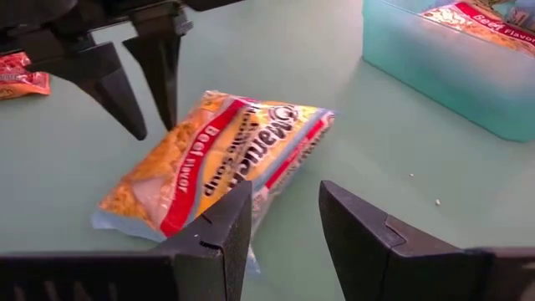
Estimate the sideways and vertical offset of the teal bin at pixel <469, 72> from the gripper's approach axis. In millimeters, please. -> right: 146 mm / up: 39 mm
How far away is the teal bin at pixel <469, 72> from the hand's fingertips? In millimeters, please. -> 194 mm
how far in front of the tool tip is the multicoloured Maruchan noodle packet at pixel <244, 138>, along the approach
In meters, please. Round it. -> 0.08 m
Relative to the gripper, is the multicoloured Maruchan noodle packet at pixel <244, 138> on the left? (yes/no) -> yes
